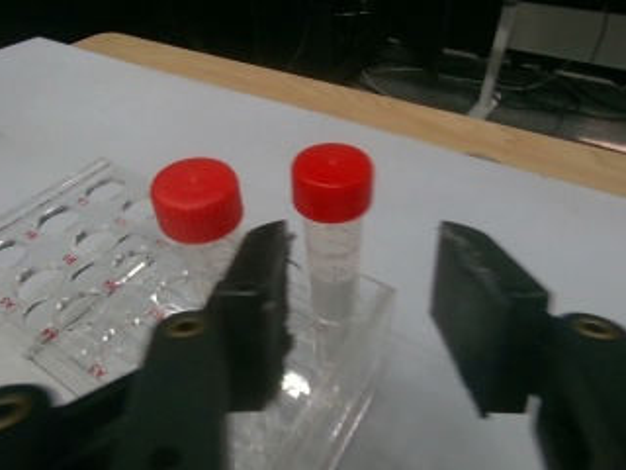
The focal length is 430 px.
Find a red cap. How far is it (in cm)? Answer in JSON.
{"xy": [194, 188], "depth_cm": 9.8}
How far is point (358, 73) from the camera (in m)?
1.88
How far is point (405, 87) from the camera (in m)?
1.81
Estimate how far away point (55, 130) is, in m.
0.37
